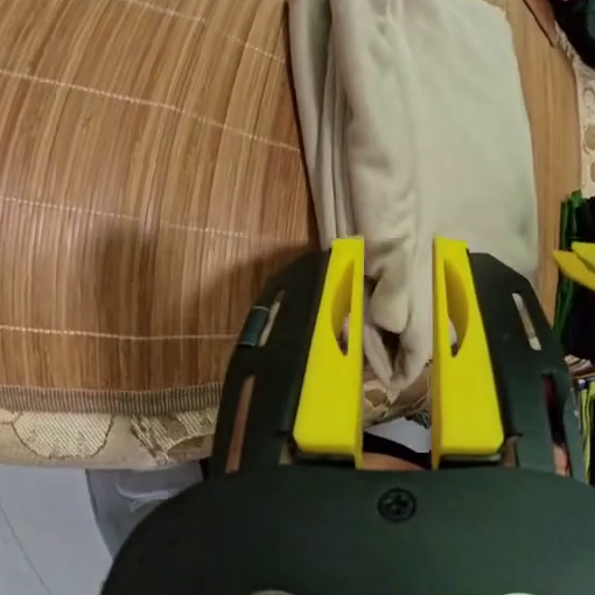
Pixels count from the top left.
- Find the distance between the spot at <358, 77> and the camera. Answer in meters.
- Approx. 0.187 m
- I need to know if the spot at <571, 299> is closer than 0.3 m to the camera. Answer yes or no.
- No
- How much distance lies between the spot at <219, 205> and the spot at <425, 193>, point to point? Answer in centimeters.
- Approx. 15.4 cm
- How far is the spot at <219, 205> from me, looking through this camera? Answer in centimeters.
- Approx. 23.2 cm
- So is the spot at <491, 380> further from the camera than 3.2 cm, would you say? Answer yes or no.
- Yes
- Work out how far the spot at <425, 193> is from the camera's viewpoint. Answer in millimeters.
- Approx. 228 mm
